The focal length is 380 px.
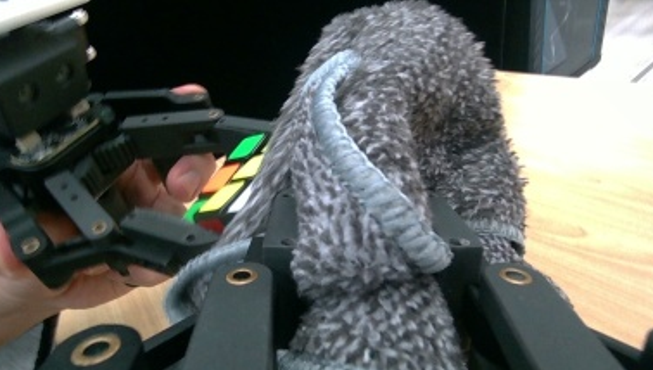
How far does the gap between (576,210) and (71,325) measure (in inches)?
17.01

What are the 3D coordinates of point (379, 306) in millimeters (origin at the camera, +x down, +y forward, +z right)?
(22, 66, 9)

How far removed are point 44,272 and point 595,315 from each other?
27.3 centimetres

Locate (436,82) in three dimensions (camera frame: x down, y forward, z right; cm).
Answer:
(-2.6, 9.4, 2.7)

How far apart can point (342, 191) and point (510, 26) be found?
1467 millimetres

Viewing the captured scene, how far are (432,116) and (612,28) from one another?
2615mm

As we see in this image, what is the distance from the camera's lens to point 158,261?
127mm

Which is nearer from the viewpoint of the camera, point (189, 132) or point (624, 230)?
point (189, 132)

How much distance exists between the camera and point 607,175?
0.304 m

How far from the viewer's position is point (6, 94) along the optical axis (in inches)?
5.23

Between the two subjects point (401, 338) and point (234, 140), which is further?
point (234, 140)

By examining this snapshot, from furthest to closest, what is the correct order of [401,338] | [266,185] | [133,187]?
1. [133,187]
2. [266,185]
3. [401,338]

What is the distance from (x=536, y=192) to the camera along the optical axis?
0.309 m

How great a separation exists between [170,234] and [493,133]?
4.27 inches

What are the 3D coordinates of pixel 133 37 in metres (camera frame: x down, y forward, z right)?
(-0.305, 0.776, -0.398)

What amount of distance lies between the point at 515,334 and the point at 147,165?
0.198m

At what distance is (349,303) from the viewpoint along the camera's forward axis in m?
0.067

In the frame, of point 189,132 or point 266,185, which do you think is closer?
point 266,185

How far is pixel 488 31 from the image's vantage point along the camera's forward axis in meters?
1.287

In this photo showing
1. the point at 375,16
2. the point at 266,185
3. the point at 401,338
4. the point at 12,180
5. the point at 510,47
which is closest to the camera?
the point at 401,338

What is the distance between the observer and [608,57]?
177.2 centimetres

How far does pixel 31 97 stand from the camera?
0.142m

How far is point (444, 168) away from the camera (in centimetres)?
10.8
